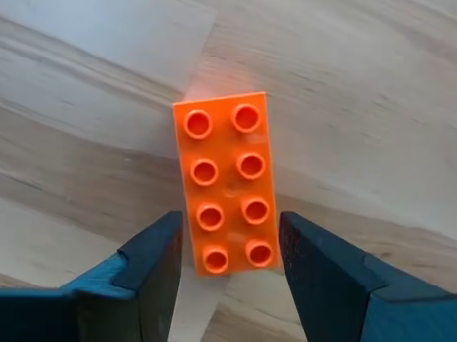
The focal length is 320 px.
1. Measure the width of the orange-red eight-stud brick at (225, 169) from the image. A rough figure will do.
About 3 cm
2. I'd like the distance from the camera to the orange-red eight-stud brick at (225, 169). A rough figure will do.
About 11 cm
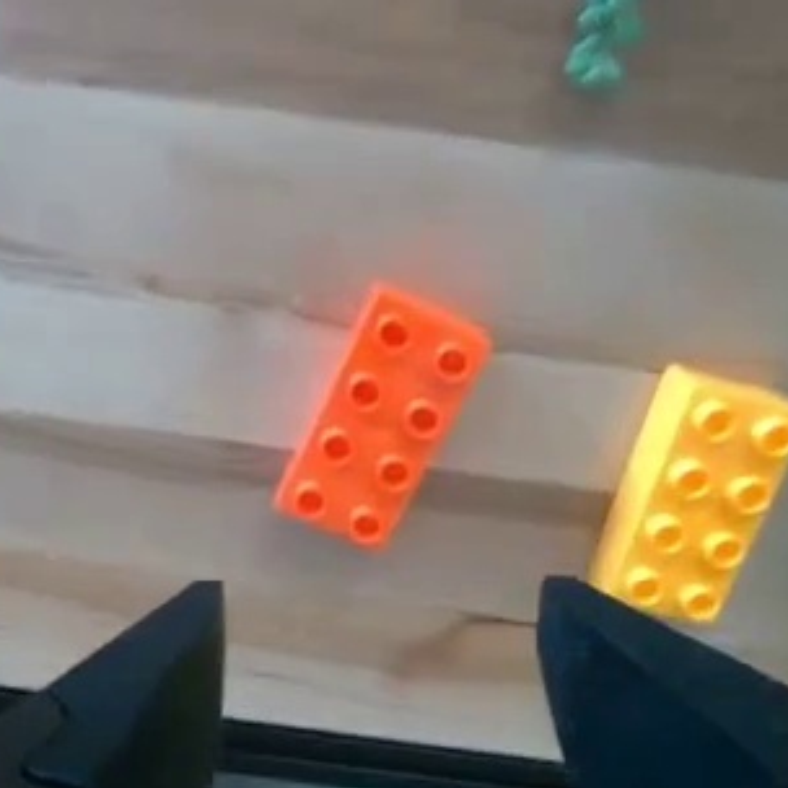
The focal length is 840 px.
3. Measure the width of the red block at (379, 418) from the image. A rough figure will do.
About 3 cm
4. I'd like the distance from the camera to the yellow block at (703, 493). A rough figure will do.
About 21 cm
